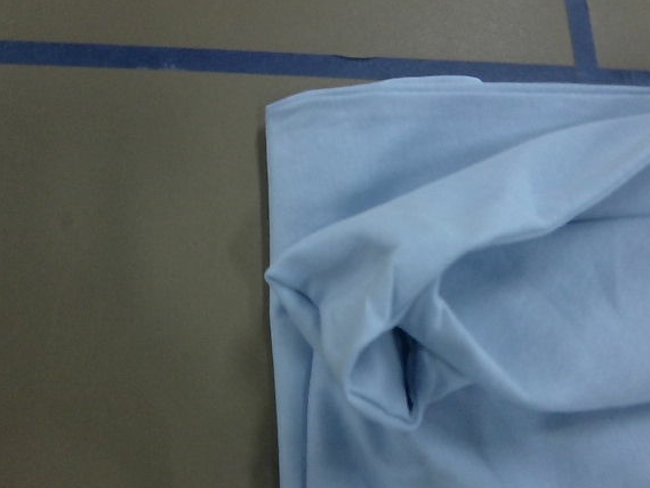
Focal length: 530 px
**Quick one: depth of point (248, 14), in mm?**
212 mm.

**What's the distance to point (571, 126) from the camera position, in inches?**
7.9 in.

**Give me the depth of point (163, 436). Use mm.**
168 mm.

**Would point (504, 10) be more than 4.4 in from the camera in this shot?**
Yes.

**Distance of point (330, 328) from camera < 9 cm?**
No.

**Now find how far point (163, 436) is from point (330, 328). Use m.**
0.064 m.

